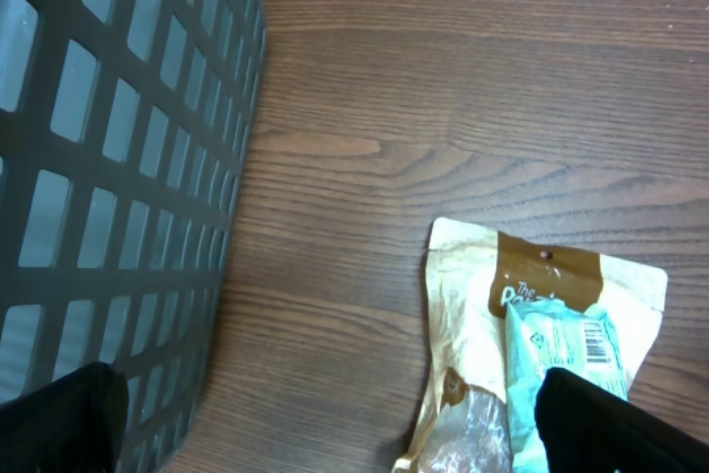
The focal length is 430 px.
Prompt: Is the teal packet near (559, 337) to the gripper's left or to its right? Tell me briefly.
Response: Confirmed: right.

Prompt: whats the distance gripper tips -> the tan packet near (489, 268)
Answer in a sentence.
Response: Distance is 0.208 m.

Prompt: How far do the fingertips need to slide left or right to match up with the barcode near (594, 334)? Tell me briefly.
Response: 0.163 m right, approximately.

Prompt: What is the projected distance from the fingertips to the barcode near (594, 334) along the approach direction? Tell me briefly.
Response: 0.132 m along the approach axis.

Prompt: Forward distance along the tool axis, fingertips to the teal packet near (559, 337)? Tell me briefly.
Response: Looks like 0.125 m.

